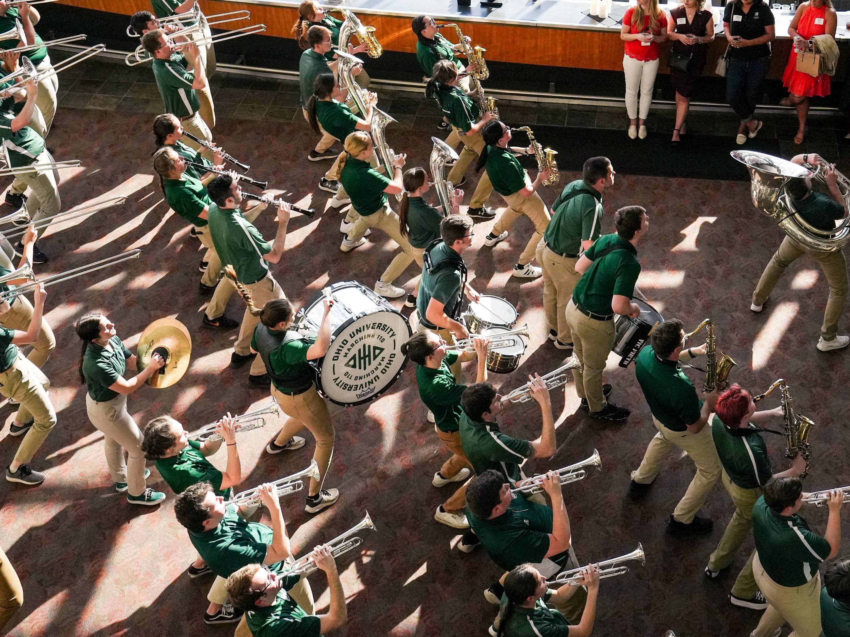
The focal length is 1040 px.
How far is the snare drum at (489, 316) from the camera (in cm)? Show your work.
Edges: (460, 316), (516, 308)
Real size ≈ 32.8 cm
Apparent size = sqrt((516 - 460)^2 + (316 - 308)^2) = 57 px
Depth = focal length * real size / apparent size = 1040 * 32.8 / 57 = 598.5 cm
